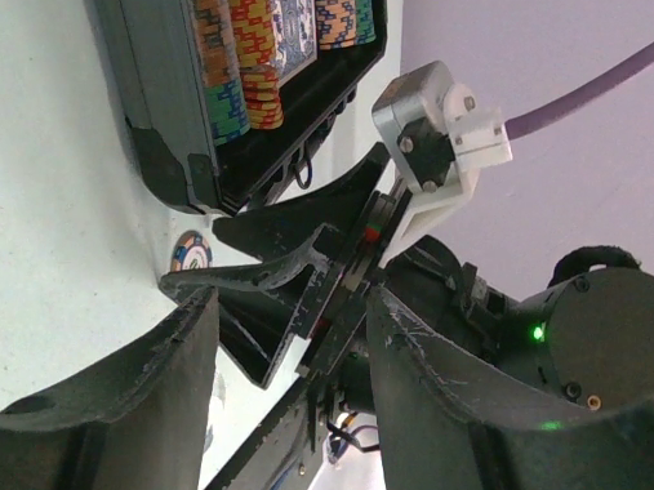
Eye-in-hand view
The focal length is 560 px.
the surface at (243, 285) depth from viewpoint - 259 millimeters
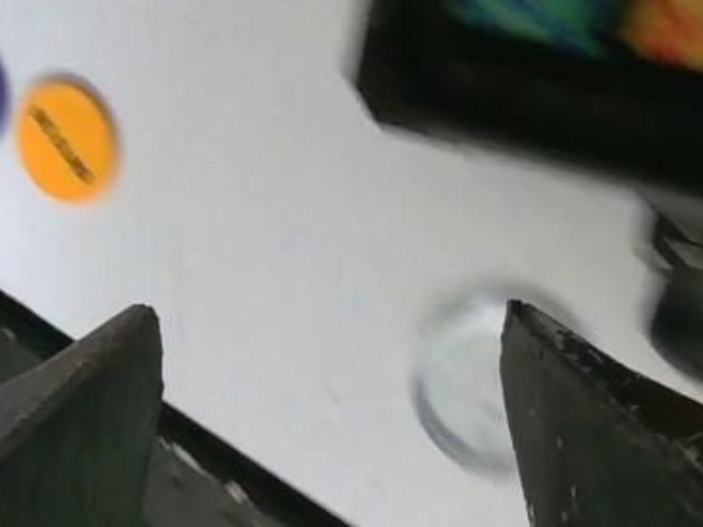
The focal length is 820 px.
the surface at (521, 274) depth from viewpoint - 265 millimeters
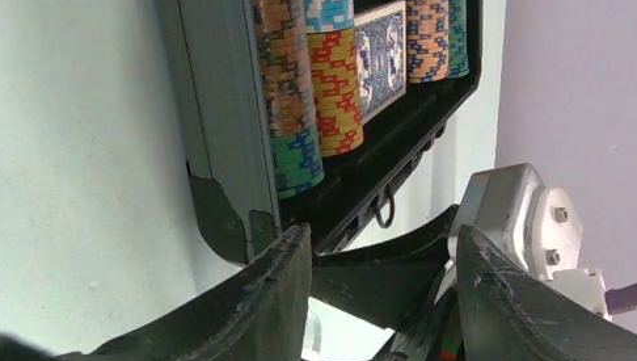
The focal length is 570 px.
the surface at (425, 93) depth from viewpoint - 407 millimeters
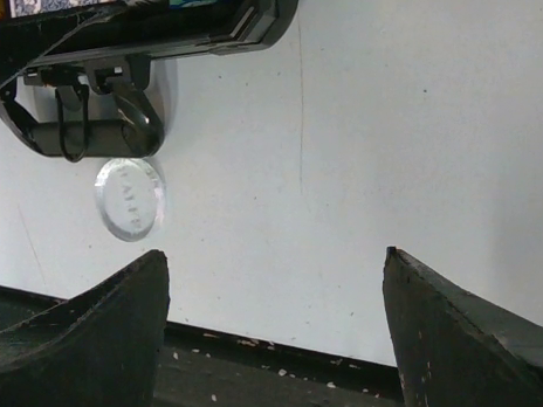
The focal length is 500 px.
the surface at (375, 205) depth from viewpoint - 261 millimeters
